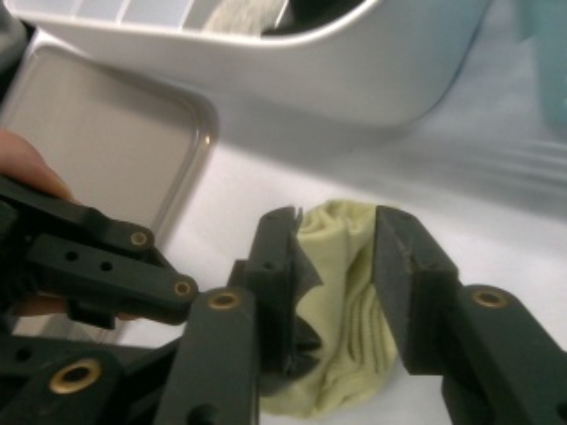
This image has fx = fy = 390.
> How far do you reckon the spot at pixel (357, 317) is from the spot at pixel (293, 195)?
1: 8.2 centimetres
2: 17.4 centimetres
1
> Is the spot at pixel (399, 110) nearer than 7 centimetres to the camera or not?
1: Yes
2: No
2
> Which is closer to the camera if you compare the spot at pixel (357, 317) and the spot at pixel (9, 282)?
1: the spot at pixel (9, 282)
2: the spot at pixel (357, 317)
1
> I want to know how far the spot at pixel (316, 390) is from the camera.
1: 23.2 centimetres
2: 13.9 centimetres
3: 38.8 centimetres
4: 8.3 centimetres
2
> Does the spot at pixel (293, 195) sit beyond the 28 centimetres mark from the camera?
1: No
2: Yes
1
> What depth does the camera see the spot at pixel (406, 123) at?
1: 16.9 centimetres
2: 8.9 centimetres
1
